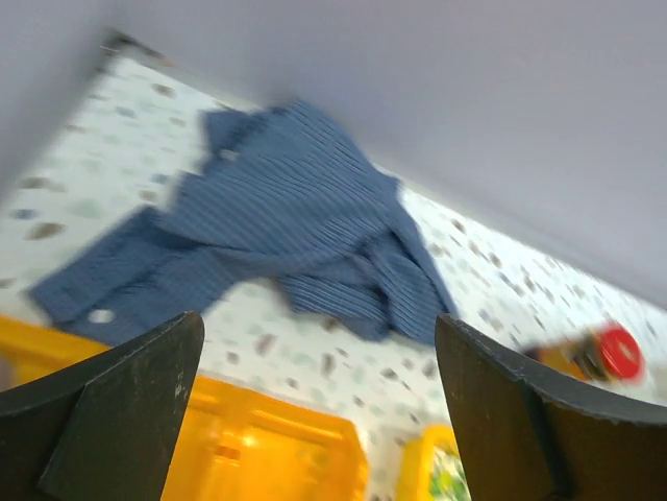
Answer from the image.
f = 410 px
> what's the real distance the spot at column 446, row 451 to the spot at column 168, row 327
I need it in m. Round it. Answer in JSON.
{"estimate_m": 0.42}
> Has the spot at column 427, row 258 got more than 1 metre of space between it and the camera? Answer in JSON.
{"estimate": false}
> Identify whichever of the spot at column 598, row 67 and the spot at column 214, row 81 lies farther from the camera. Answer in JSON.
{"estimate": "spot at column 214, row 81"}
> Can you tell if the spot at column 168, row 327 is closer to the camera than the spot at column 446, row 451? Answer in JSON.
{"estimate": true}
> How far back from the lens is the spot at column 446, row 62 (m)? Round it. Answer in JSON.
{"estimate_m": 0.46}
